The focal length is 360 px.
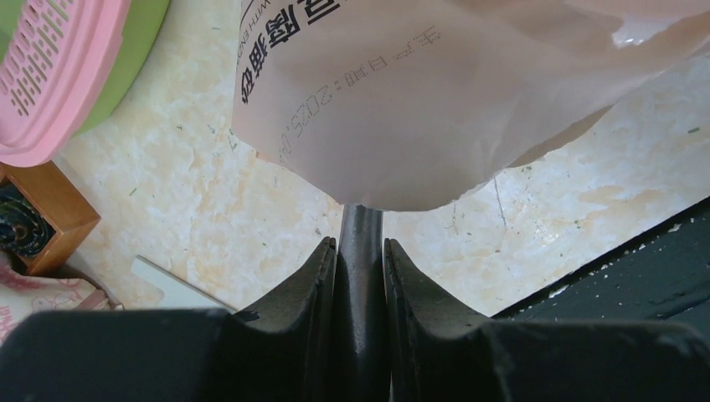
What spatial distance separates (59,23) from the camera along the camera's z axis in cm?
25.3

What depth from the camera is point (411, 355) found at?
73mm

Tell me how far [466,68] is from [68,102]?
331mm

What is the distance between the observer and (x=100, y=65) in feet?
0.87

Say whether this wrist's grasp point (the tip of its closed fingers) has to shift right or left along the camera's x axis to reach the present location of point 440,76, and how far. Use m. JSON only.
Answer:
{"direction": "right", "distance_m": 0.018}

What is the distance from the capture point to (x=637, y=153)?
25.7cm

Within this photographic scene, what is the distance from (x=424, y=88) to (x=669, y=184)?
0.890ft

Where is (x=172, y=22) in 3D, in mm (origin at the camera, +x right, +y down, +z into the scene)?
(-172, -164, 328)

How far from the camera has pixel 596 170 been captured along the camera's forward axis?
0.27m

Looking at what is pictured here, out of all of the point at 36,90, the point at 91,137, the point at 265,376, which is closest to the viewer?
the point at 265,376

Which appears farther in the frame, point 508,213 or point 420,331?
point 508,213

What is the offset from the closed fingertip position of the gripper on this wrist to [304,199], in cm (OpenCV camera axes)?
(-5.4, -2.1, 20.1)

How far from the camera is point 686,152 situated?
0.25m

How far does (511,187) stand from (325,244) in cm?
20.6

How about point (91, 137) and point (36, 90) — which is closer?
point (36, 90)

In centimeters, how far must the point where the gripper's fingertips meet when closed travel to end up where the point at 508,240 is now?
20.1

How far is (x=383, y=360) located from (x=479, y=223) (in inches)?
8.96

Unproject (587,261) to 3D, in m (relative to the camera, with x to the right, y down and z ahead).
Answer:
(0.185, 0.049, 0.293)

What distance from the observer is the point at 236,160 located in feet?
1.17

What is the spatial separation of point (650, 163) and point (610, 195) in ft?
0.11

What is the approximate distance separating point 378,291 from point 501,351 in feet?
0.27

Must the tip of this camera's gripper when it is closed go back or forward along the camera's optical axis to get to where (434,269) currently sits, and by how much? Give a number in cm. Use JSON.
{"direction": "forward", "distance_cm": 18.6}

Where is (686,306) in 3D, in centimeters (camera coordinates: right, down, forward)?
(25.2, 8.1, 27.8)

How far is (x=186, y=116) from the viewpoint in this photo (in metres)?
0.36

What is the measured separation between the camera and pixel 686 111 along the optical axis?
9.50 inches

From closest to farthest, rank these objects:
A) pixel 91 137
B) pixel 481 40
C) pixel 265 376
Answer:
pixel 265 376 < pixel 481 40 < pixel 91 137

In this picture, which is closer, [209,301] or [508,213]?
[508,213]
